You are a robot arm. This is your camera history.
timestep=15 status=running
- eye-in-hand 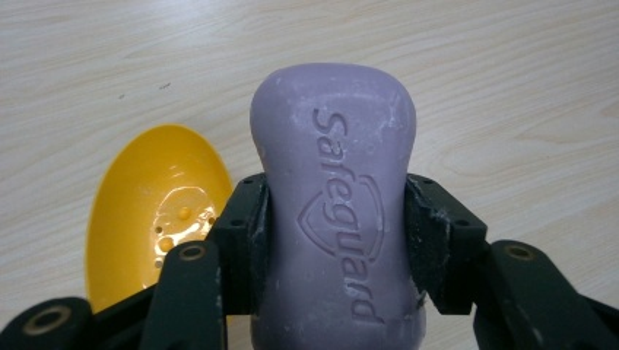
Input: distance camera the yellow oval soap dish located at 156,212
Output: about 18.9 centimeters
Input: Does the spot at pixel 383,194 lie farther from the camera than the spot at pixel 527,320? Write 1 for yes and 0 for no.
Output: 1
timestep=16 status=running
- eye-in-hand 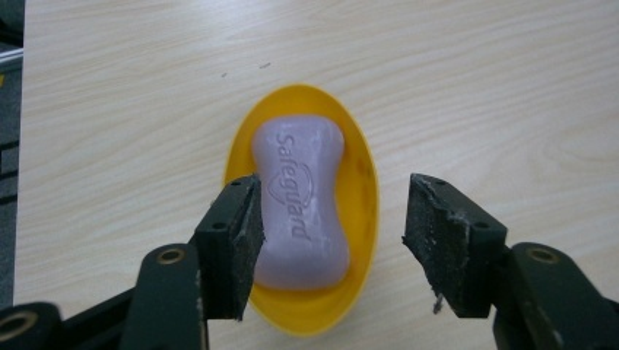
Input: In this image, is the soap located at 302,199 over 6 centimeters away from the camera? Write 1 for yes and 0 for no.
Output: 1
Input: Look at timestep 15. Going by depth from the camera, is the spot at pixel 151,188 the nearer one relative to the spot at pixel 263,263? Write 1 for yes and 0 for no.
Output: 0
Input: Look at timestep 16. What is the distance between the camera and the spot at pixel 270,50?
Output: about 25.3 centimeters
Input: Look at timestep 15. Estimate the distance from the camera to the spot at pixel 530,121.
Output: about 26.4 centimeters
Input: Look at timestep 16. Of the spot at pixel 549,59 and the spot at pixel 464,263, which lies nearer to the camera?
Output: the spot at pixel 464,263
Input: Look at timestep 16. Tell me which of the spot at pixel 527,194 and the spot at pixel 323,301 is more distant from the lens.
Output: the spot at pixel 527,194
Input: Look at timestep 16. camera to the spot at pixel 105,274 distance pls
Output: about 18.9 centimeters
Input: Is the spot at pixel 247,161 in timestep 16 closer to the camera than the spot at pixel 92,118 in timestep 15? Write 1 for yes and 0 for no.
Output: 1
